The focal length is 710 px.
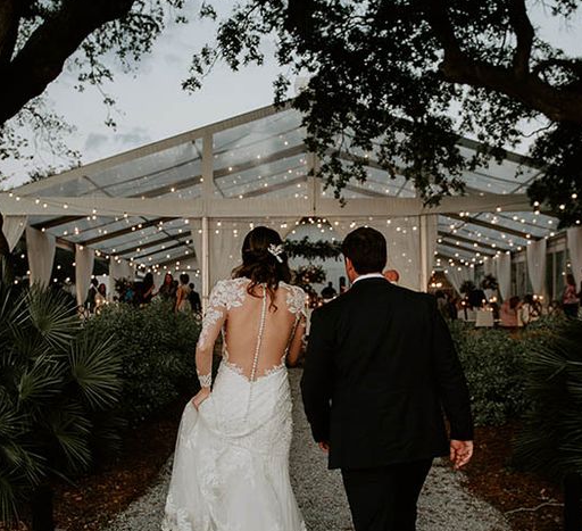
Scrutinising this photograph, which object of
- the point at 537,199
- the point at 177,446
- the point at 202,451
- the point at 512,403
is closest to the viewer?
the point at 202,451

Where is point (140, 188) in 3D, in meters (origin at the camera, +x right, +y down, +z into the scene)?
(-3.76, -1.92, 17.99)

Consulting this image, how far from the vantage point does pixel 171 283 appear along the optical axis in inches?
753

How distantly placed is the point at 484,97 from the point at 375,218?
5.11 m

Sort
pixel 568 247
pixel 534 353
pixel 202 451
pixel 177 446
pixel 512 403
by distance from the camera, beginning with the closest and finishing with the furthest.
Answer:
pixel 202 451
pixel 177 446
pixel 534 353
pixel 512 403
pixel 568 247

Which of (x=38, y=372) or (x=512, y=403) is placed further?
(x=512, y=403)

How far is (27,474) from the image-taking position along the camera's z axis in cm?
532

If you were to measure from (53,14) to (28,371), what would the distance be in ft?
19.1

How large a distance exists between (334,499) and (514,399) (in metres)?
3.42

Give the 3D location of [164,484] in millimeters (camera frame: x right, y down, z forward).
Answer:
(-1149, 1993, 6382)

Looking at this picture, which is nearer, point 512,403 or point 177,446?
point 177,446

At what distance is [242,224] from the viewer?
18.2 metres

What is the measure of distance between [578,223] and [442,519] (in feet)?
43.1

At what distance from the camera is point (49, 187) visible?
17.7 meters

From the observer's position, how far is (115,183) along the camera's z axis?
1761 centimetres

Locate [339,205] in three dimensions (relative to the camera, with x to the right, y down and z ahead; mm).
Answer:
(1236, -1524, 18013)

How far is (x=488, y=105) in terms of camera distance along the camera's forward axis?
45.5 feet

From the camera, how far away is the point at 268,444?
349 cm

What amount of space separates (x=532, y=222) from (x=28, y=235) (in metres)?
14.3

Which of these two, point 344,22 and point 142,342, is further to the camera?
point 344,22

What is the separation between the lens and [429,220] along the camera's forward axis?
58.7 feet

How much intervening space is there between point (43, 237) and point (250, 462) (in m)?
17.9

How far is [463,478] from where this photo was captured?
662 cm
